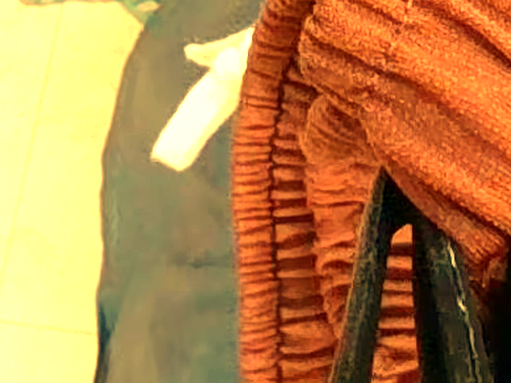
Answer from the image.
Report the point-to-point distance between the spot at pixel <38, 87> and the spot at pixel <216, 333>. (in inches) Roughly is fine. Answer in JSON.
{"value_in": 23}
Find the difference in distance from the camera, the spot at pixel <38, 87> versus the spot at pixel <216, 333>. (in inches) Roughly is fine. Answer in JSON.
{"value_in": 21}
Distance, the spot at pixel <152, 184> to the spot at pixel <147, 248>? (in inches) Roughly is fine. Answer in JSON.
{"value_in": 1}
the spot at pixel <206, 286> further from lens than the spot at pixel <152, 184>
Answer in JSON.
{"value": false}
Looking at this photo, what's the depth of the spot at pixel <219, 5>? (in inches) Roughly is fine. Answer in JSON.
{"value_in": 14}
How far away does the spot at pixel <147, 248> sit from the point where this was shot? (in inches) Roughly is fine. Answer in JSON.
{"value_in": 15}
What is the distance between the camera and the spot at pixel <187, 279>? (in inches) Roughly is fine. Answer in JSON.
{"value_in": 13}
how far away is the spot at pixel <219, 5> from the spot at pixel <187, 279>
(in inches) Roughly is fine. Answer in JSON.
{"value_in": 5}
